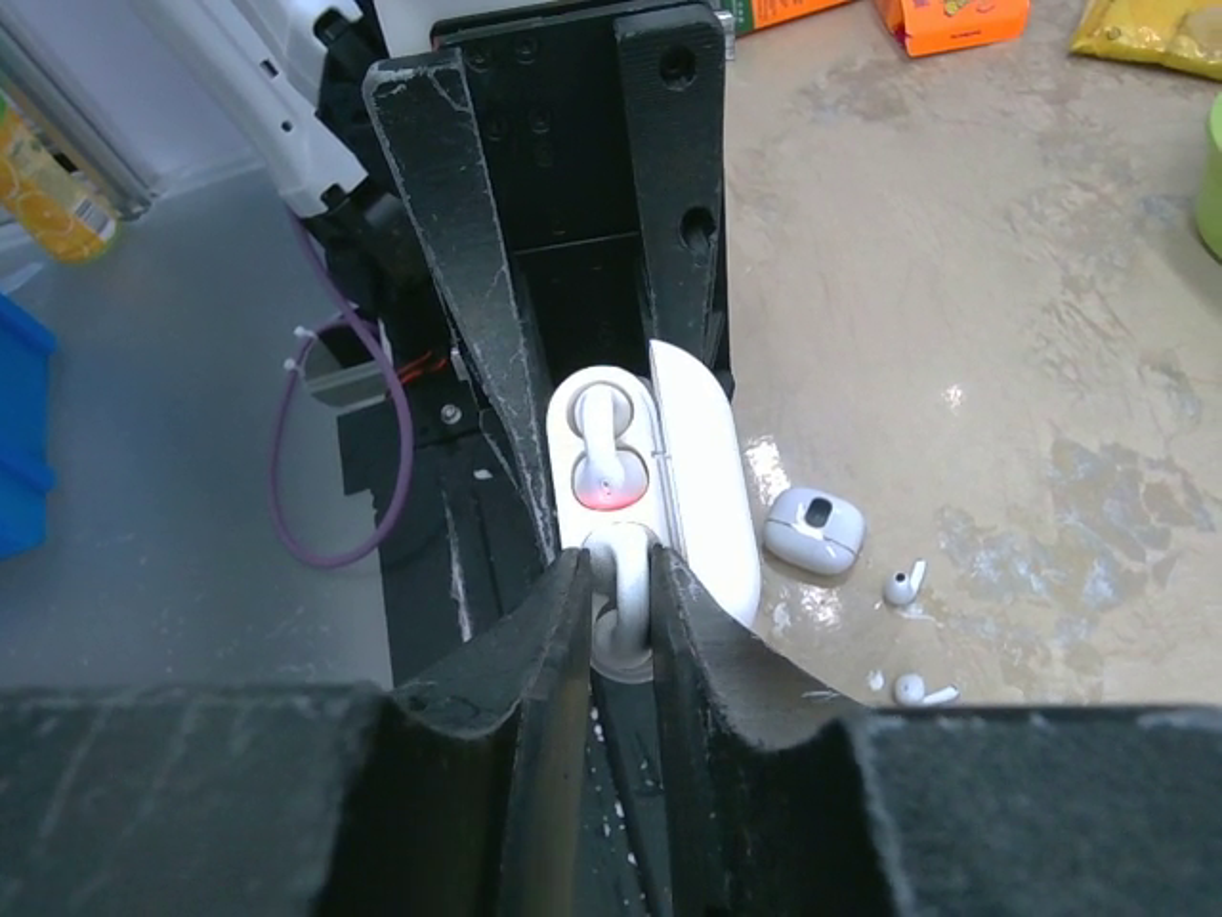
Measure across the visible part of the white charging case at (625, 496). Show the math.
Physical span ≈ 3.8 cm
Endpoints: (559, 509), (743, 475)
Span in the image = √((743 - 559)² + (509 - 475)²) = 187 px
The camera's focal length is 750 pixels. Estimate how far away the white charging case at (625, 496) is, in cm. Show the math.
Distance = focal length × physical span / span in the image = 750 × 3.8 / 187 = 15.2 cm
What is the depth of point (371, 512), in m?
0.486
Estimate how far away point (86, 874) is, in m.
0.029
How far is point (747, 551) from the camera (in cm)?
13.9
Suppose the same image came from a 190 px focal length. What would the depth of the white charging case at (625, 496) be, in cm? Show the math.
Distance = focal length × physical span / span in the image = 190 × 3.8 / 187 = 3.9 cm
